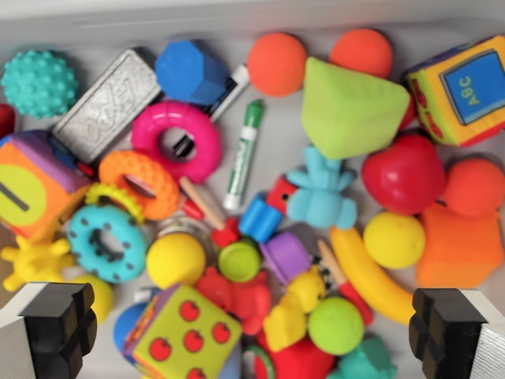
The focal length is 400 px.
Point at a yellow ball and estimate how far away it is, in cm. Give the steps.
Position in the image: (175, 259)
Edges: (146, 263), (205, 256)
Size in the image = √((205 − 146)² + (263 − 256)²) = 59 px
Real size ≈ 6.3 cm
Distance from the camera = focal length × real size ÷ size in the image = 400 × 6.3 ÷ 59 = 42.7 cm
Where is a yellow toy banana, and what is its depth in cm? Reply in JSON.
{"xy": [367, 276], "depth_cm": 44.0}
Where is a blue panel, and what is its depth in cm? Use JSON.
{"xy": [461, 87], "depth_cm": 36.3}
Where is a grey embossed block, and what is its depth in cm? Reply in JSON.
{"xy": [106, 103], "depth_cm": 41.2}
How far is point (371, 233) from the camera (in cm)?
42.9
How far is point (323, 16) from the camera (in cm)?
34.8
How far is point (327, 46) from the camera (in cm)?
41.0
